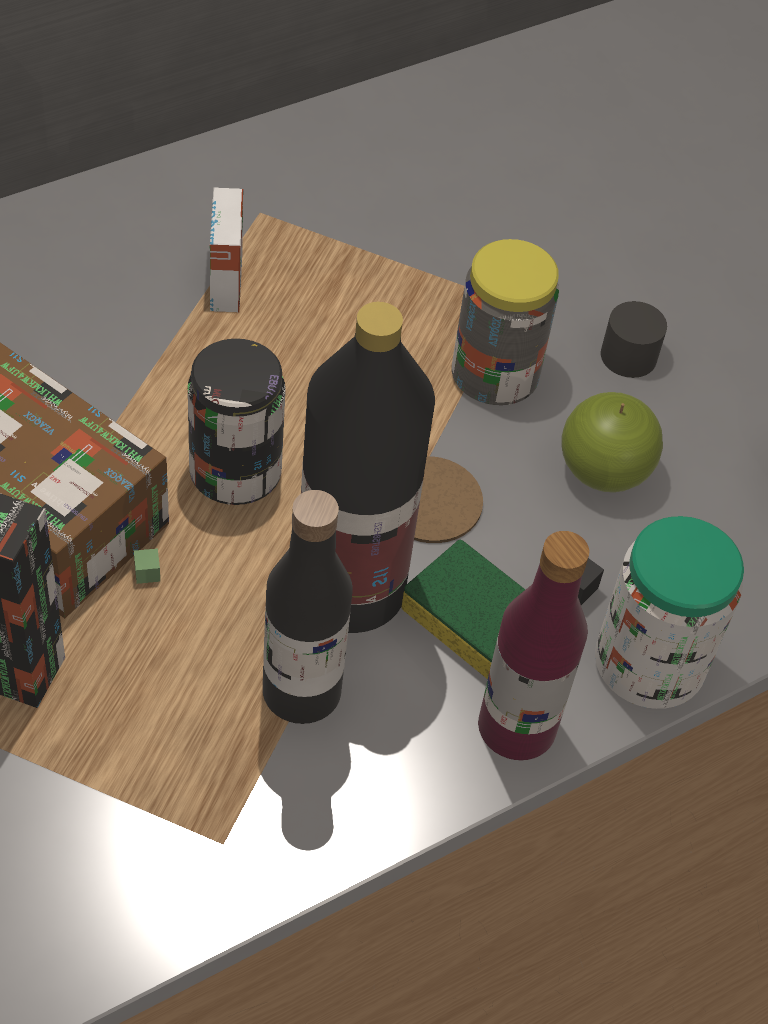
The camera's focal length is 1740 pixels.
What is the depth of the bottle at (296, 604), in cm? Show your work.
Real span ≈ 5.7 cm
Opposite edges: (266, 602), (349, 610)
Span in pixels = √((349 − 266)² + (610 − 602)²) = 83 px
Depth = focal length × real span ÷ span in pixels = 1740 × 5.7 ÷ 83 = 119.5 cm
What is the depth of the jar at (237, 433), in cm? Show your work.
Real span ≈ 13.9 cm
Opposite edges: (237, 338), (237, 504)
Span in pixels = 504 − 338 = 166 px
Depth = focal length × real span ÷ span in pixels = 1740 × 13.9 ÷ 166 = 145.7 cm
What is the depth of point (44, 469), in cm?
131.4
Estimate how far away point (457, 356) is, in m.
1.485
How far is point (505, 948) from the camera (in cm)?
212.3
